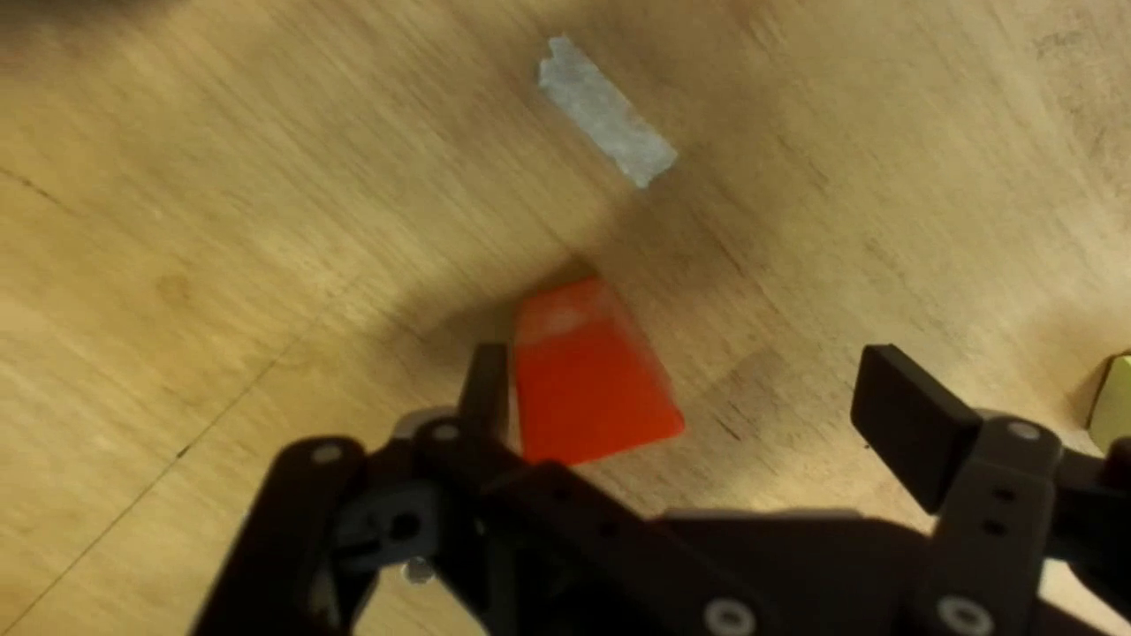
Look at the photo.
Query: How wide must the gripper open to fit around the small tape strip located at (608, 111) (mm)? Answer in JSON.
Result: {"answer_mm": 14}
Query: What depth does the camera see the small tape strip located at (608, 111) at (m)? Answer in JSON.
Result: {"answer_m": 0.164}
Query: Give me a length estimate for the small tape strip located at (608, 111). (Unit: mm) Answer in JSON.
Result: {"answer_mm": 41}
